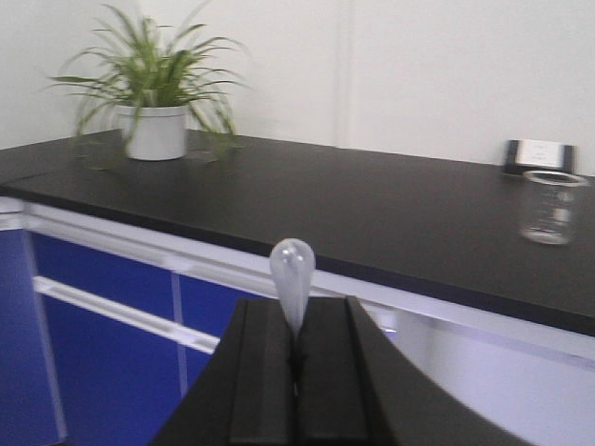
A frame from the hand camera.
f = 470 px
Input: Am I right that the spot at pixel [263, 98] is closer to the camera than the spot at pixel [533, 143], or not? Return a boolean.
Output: False
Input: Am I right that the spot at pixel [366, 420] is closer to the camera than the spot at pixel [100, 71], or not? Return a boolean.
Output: True
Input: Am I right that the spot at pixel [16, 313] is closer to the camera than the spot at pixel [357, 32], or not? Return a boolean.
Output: True
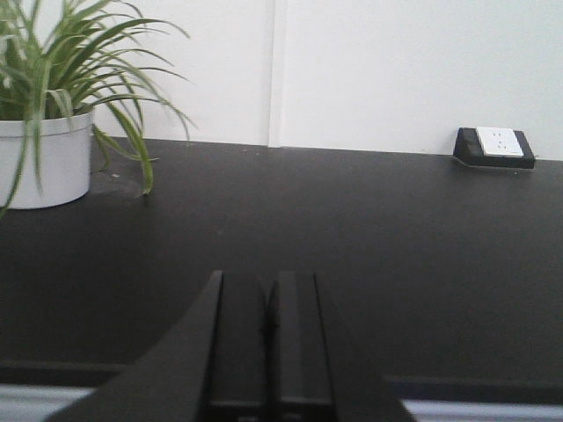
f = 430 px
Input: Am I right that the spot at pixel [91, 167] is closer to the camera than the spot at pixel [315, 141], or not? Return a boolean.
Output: True
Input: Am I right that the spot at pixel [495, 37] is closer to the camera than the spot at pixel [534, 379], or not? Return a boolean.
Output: False
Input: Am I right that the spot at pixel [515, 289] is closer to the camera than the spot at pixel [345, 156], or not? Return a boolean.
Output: True
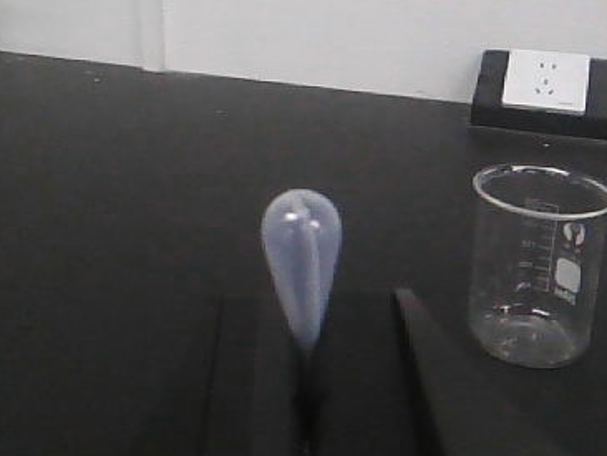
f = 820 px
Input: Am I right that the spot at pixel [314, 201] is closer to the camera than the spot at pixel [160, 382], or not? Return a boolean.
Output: True
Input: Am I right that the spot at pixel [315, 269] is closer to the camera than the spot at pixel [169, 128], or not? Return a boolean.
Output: True
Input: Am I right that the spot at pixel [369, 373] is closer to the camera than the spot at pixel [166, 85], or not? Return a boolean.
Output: True
